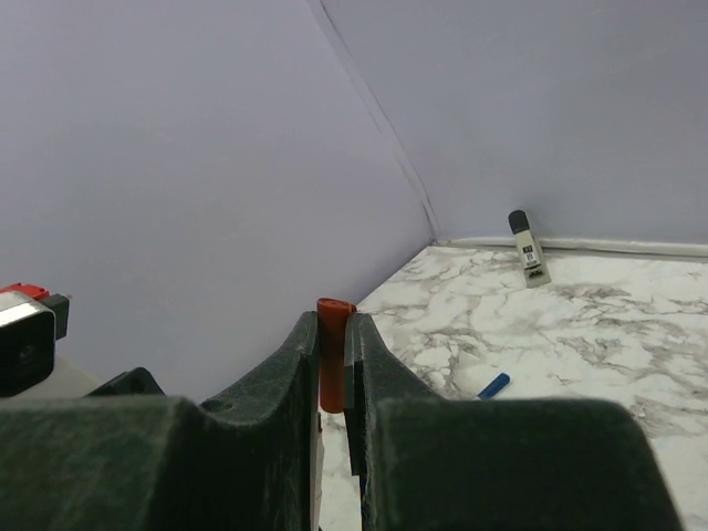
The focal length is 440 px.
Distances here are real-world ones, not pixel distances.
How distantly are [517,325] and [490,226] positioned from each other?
11.28 inches

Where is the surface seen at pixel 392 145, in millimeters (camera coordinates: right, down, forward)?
(71, -241, 858)

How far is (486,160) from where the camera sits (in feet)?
2.327

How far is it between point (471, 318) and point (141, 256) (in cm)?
49.9

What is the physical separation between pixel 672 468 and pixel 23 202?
0.768m

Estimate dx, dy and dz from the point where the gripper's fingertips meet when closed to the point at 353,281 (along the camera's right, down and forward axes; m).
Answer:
(0.002, 0.009, 0.701)

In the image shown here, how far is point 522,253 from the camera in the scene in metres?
0.621

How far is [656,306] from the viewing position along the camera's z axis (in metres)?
0.470

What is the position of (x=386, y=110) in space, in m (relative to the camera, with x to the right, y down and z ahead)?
(0.058, -0.299, 0.825)

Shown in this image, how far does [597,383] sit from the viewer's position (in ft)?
1.389

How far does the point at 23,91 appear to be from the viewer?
1.857 ft

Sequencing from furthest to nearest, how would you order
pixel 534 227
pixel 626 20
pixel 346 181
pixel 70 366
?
1. pixel 346 181
2. pixel 534 227
3. pixel 626 20
4. pixel 70 366

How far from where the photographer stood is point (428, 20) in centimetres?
63.2

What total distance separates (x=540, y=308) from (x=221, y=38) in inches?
24.75

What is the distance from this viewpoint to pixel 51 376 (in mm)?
208

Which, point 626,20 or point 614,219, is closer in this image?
point 626,20

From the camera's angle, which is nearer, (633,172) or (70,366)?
(70,366)

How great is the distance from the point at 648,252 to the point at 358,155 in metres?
0.502

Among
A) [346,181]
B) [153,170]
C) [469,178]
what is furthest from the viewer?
[346,181]

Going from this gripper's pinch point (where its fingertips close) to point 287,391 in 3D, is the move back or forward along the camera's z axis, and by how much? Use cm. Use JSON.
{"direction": "back", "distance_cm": 6.8}

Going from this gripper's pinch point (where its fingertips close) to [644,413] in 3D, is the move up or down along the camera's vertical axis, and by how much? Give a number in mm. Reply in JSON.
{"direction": "down", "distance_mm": 108}

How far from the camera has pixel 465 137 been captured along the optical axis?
71.3cm

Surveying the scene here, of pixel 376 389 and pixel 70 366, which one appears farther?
pixel 70 366

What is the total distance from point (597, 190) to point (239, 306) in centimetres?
57.6

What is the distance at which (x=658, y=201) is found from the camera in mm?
535

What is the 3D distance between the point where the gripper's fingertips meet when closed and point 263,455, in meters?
0.102

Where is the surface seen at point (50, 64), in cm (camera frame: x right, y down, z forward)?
(-41.1, -27.3, 57.8)
